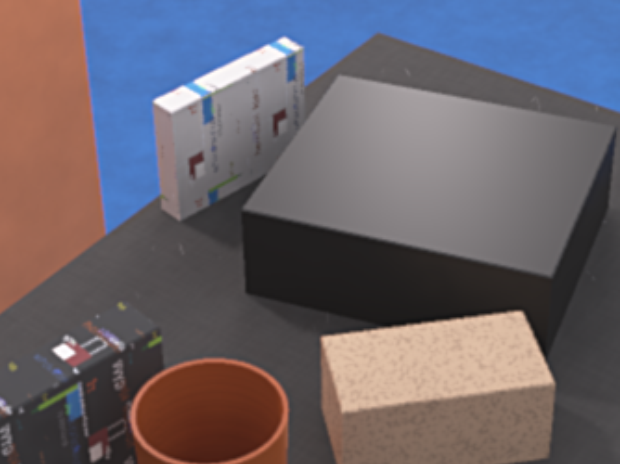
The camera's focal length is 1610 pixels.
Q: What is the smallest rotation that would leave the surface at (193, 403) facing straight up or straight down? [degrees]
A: 87
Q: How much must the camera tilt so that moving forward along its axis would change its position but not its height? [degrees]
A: 37
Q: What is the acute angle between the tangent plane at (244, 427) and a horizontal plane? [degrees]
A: 87
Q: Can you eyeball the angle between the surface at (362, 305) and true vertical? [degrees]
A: 0
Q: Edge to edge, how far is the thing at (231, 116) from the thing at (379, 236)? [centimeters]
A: 1.8
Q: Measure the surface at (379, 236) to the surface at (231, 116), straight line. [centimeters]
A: 13.9
